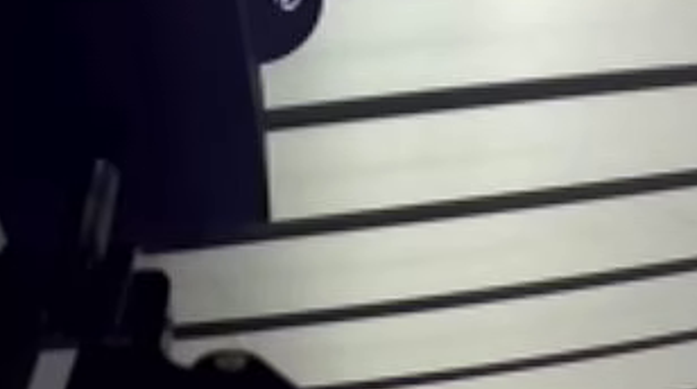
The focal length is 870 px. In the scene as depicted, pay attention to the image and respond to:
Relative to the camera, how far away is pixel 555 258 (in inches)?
13.97

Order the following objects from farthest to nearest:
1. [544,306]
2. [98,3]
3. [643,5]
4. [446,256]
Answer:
[544,306], [446,256], [643,5], [98,3]

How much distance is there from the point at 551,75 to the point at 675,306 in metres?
0.152

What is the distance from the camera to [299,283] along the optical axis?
13.65 inches

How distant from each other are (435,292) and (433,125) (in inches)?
3.28

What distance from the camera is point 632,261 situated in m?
0.361

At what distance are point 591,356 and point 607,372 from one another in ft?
0.052

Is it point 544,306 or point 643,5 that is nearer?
point 643,5

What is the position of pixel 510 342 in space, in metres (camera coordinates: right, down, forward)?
(0.074, 0.066, 0.385)

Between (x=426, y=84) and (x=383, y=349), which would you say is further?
(x=383, y=349)

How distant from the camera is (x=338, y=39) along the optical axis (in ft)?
0.920

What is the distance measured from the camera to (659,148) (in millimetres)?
325

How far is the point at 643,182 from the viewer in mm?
339

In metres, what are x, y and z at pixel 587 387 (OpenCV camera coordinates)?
(0.121, 0.095, 0.416)

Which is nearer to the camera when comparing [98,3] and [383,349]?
[98,3]

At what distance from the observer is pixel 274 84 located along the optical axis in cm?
28.9

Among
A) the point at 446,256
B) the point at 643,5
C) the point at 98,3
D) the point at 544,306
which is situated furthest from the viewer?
the point at 544,306

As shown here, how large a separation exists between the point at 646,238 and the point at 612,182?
0.119ft

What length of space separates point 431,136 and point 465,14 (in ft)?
0.161

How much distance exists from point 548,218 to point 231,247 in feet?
0.413

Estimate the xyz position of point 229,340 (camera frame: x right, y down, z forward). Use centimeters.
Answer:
(-5.0, 6.2, 36.4)

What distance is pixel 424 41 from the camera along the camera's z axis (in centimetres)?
28.5

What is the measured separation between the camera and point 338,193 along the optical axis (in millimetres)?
320
